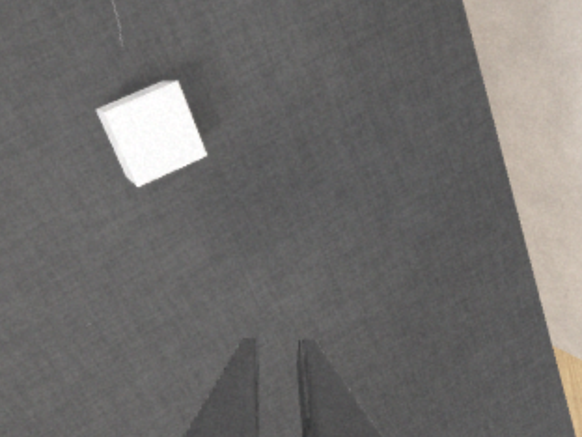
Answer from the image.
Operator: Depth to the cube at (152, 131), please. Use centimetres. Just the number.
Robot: 23.4
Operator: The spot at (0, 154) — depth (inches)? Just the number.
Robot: 9.5
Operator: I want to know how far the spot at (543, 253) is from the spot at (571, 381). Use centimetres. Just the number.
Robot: 54.3
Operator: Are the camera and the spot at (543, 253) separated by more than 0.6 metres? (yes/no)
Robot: yes
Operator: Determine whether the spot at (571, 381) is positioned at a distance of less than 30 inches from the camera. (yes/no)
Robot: no
